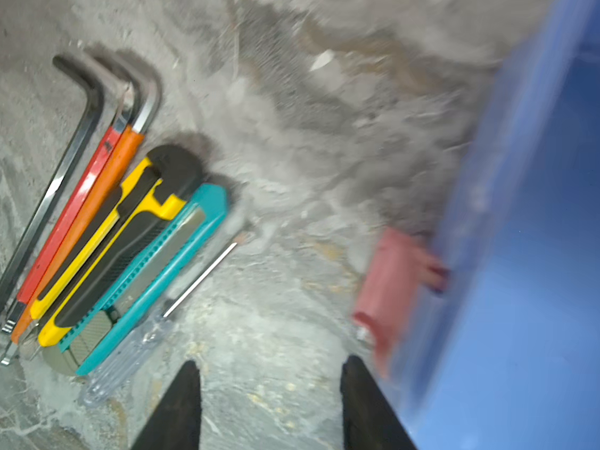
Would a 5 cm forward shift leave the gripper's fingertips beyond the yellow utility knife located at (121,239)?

No

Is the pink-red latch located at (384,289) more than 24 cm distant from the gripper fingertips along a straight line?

No

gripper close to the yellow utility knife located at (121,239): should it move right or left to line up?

left

